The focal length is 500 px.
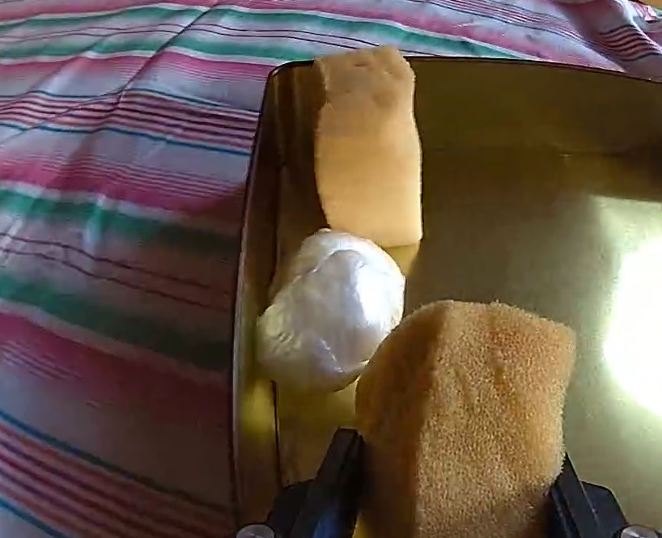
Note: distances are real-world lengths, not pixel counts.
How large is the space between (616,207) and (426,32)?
6.52 inches

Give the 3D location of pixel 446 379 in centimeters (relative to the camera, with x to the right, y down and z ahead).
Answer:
(2.3, 2.2, 9.5)

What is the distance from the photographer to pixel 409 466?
0.090 metres

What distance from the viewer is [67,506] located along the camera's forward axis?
14.2 cm

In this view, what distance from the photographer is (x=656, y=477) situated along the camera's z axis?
0.449 ft

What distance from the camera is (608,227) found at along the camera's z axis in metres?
0.199

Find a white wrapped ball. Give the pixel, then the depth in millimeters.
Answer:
[332, 312], 131 millimeters

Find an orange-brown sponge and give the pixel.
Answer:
[469,442]

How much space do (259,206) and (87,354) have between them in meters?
0.090

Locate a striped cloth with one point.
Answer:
[12, 231]

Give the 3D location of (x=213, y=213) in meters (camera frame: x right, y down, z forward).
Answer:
(-0.051, -0.024, 0.210)

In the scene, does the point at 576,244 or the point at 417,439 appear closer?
the point at 417,439

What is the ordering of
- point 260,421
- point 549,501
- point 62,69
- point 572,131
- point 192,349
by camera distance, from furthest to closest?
point 62,69 > point 572,131 > point 192,349 > point 260,421 > point 549,501

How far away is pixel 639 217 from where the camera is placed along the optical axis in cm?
20.3

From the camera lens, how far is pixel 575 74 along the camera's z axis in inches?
7.34

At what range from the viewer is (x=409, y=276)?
0.187 m

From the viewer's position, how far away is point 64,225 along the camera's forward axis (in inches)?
8.30

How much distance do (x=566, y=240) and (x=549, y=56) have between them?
0.156 metres

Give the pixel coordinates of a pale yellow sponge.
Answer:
[368,150]

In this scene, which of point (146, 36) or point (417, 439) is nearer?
point (417, 439)

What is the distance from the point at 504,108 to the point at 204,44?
0.191m
